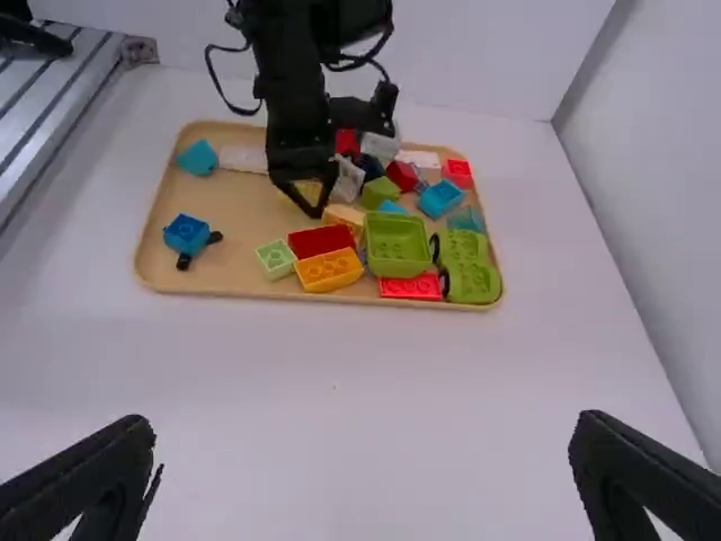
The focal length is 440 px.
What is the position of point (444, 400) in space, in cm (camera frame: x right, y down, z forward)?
(7.4, 11.2, 39.8)

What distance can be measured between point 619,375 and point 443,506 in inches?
9.33

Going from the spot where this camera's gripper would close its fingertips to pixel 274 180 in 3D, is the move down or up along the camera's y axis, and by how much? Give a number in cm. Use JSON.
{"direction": "up", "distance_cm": 12.6}

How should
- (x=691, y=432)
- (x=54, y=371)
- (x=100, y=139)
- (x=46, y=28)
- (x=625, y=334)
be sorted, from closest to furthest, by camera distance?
(x=54, y=371) < (x=691, y=432) < (x=625, y=334) < (x=100, y=139) < (x=46, y=28)

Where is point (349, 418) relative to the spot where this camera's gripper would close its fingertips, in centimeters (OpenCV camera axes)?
(-1.1, 8.6, 27.9)

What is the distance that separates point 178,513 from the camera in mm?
311

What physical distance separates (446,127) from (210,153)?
1.170 feet

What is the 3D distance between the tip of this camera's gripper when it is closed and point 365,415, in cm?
29.5

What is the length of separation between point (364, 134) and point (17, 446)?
0.386 m

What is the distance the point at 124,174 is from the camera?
504 millimetres

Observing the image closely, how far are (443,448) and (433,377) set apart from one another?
0.212 feet

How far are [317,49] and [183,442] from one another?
1.117ft

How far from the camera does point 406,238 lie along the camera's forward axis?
0.476 m

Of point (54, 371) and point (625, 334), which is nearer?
point (54, 371)

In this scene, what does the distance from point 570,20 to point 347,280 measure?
0.505 m

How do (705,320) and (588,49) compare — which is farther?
(588,49)

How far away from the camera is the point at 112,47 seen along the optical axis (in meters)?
0.597

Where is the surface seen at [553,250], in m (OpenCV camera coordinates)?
(0.238, -0.031, 0.546)

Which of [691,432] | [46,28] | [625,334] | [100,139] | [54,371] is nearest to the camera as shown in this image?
[54,371]

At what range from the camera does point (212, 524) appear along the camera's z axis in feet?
1.018

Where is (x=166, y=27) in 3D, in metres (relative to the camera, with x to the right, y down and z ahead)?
(-0.274, -0.348, 0.613)

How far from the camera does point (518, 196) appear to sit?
600 millimetres

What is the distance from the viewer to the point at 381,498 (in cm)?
33.9

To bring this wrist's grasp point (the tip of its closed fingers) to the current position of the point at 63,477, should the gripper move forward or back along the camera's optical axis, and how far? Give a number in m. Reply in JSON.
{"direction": "back", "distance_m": 0.027}

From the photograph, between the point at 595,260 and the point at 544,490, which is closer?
the point at 544,490

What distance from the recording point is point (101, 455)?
0.077 meters

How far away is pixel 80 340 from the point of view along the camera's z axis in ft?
1.233
